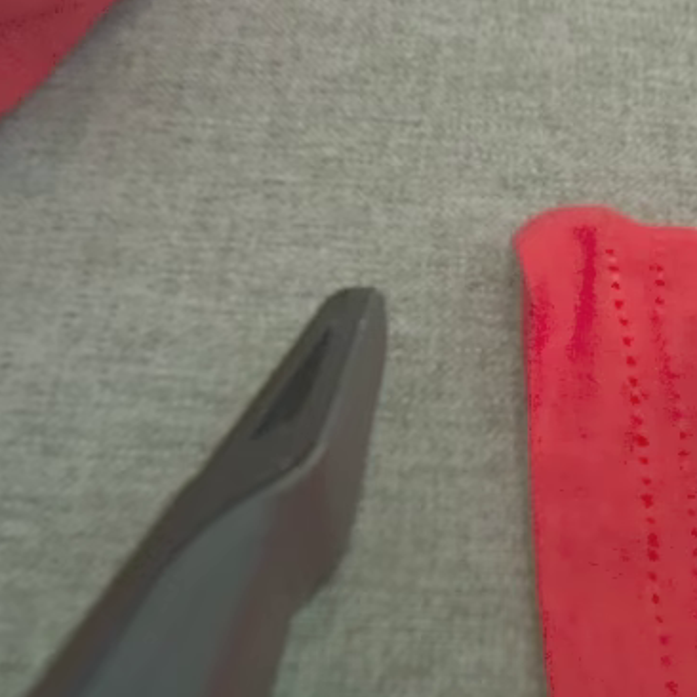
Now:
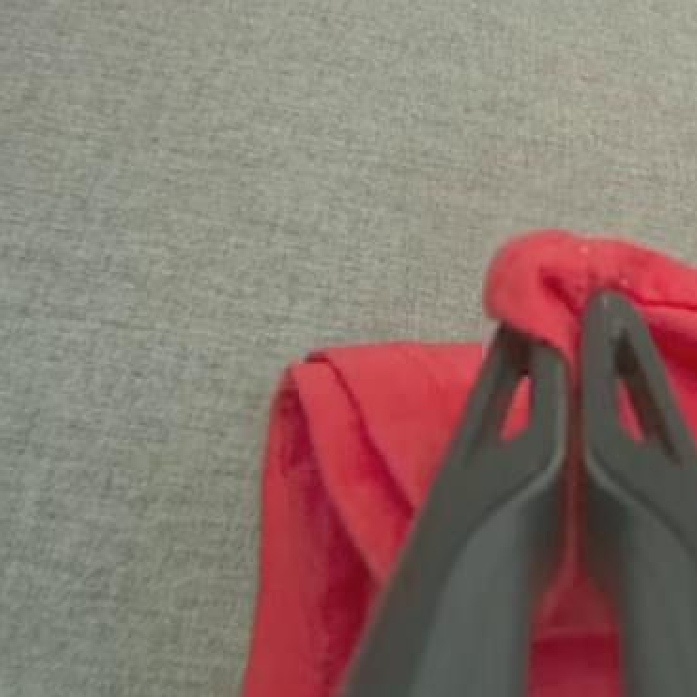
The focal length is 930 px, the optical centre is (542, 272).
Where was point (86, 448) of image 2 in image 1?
out of view
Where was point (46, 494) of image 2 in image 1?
out of view
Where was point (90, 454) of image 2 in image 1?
out of view
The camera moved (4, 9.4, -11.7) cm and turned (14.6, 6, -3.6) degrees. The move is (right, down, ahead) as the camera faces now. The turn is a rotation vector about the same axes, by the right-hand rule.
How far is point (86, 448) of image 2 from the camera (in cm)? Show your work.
Same point in image 1: out of view, so can't triangulate
Depth by eye ≈ 14.8 cm
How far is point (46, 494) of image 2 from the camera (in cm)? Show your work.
Same point in image 1: out of view, so can't triangulate
Depth by eye ≈ 14.3 cm
